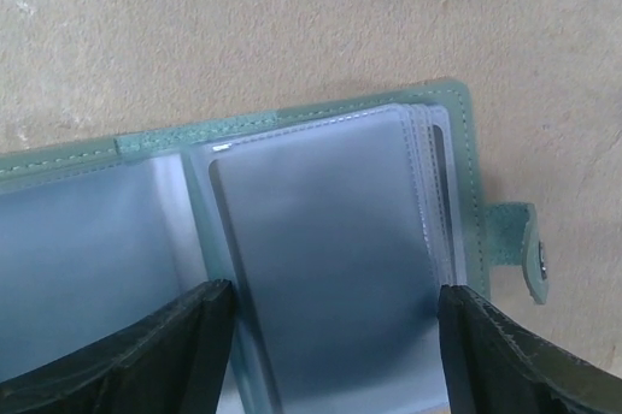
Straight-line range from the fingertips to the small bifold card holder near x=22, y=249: 84 mm.
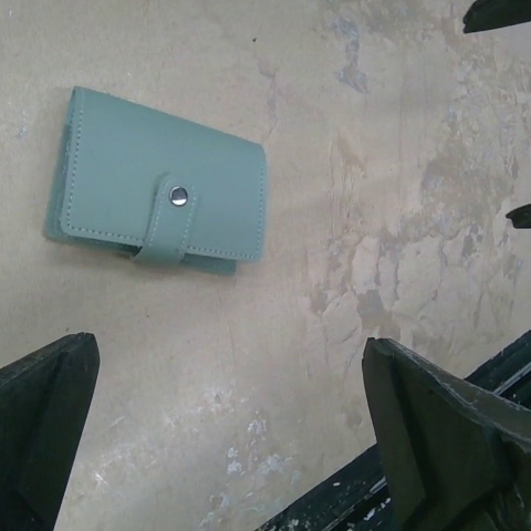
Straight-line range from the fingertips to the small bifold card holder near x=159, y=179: 115 mm.
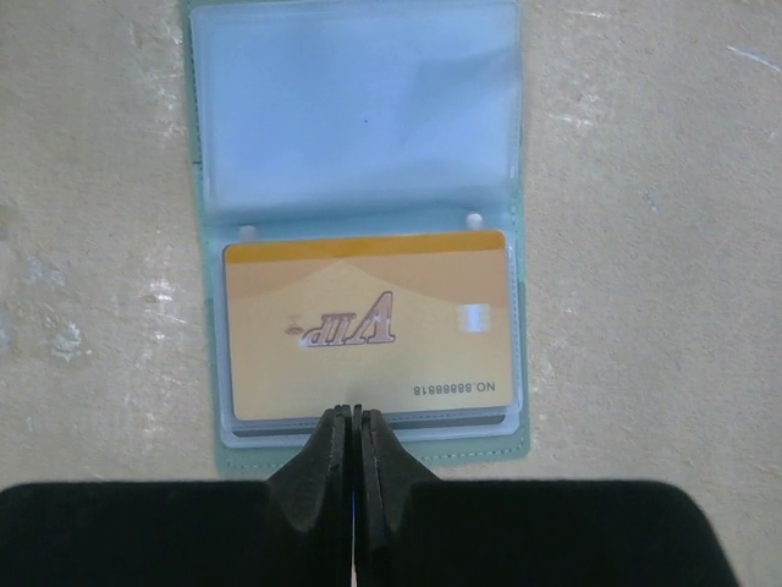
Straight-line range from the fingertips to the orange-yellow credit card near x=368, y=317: 34 mm.
